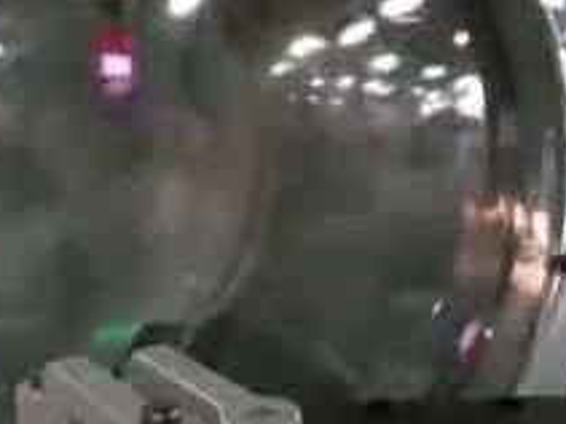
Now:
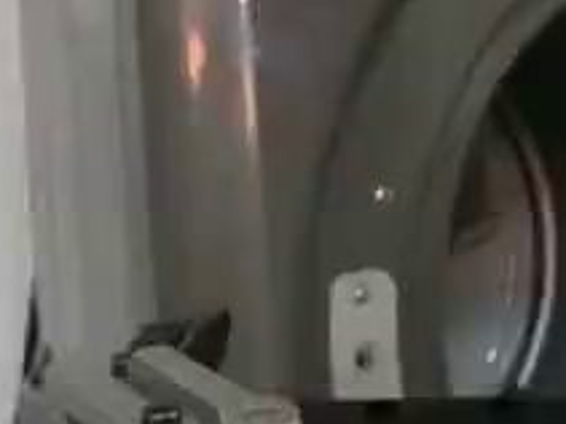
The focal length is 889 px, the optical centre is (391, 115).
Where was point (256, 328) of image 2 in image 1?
out of view
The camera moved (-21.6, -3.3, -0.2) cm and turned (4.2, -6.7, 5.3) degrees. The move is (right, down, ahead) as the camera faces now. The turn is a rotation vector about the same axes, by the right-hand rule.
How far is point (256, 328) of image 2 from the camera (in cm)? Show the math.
Same point in image 1: out of view, so can't triangulate
Depth by eye ≈ 37.2 cm
